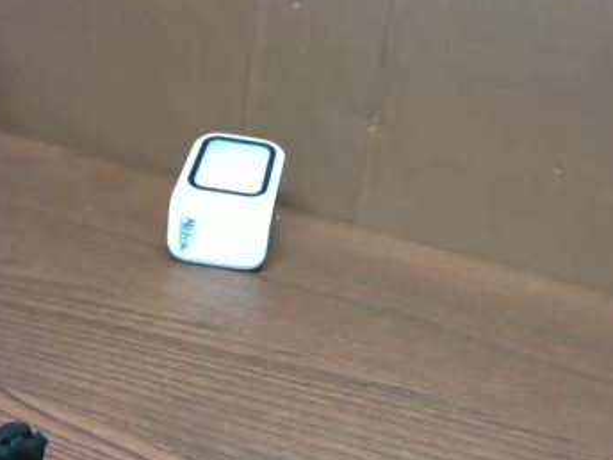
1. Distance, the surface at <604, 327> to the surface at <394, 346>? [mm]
220 millimeters.
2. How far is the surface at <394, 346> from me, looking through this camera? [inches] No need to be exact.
18 inches.
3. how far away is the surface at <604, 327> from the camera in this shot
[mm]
517 millimeters.
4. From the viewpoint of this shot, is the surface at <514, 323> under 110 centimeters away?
Yes.
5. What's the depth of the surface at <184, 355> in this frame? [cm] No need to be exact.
41 centimeters.
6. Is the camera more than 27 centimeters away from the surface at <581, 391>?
Yes.
